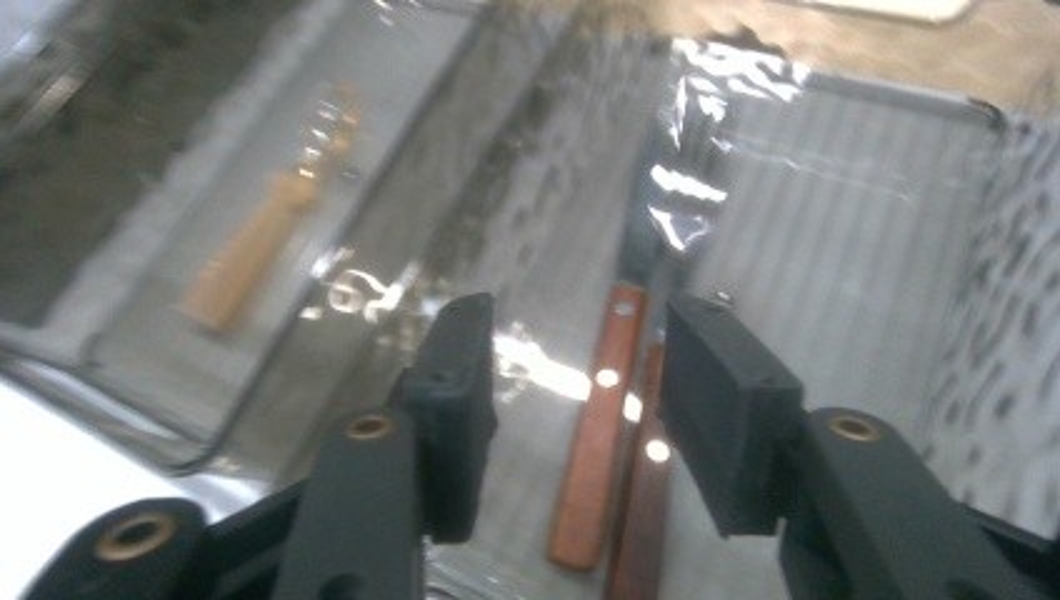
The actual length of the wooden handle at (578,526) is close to 10 cm.
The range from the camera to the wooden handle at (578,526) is 17 cm.
